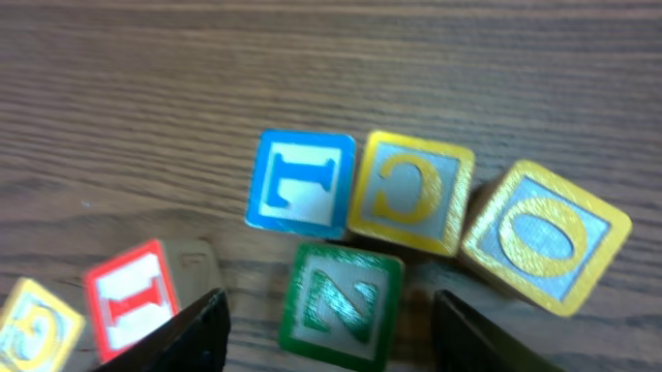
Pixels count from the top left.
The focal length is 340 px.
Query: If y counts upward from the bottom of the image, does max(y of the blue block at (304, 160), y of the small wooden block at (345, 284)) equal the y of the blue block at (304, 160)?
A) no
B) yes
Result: B
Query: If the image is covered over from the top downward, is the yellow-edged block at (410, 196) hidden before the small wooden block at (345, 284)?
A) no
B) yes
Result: B
